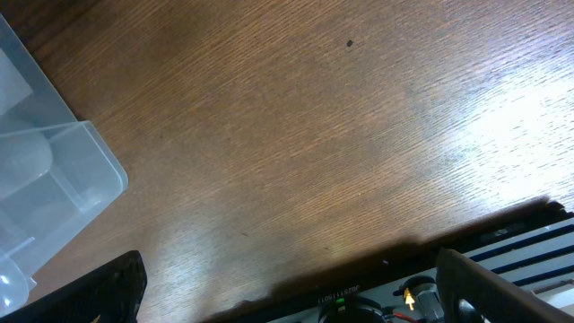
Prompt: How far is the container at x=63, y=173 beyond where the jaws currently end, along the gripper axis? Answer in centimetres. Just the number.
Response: 18.5

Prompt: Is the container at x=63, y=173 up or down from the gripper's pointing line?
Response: down

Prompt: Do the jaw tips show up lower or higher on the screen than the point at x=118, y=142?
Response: lower

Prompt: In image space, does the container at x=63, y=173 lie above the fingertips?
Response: yes

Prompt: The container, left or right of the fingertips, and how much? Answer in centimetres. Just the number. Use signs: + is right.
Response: -22.4

